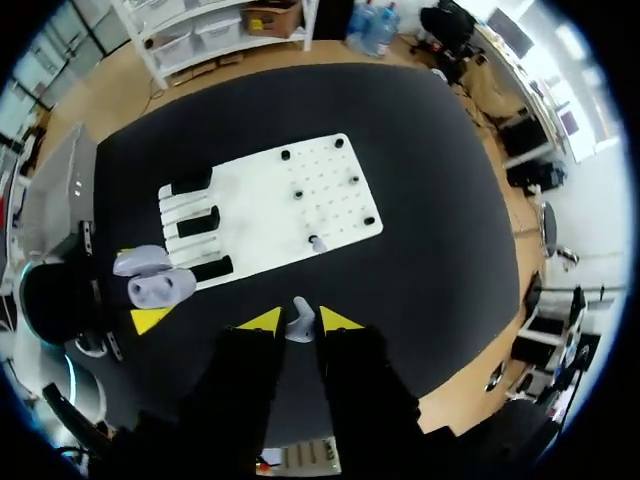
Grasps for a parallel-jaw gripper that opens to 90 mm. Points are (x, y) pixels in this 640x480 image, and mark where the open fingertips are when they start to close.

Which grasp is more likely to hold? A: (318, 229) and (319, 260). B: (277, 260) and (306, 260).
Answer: A

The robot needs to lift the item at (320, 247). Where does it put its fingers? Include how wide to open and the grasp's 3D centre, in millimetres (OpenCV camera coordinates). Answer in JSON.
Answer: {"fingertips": [[302, 246], [330, 244]], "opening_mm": 36, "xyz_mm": [10, 15, 261]}

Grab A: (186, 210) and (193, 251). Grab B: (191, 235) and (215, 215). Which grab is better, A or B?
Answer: A

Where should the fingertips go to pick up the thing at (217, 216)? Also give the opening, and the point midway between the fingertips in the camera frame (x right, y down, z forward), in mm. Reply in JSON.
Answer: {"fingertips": [[200, 210], [207, 241]], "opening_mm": 42, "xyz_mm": [-134, -10, 249]}

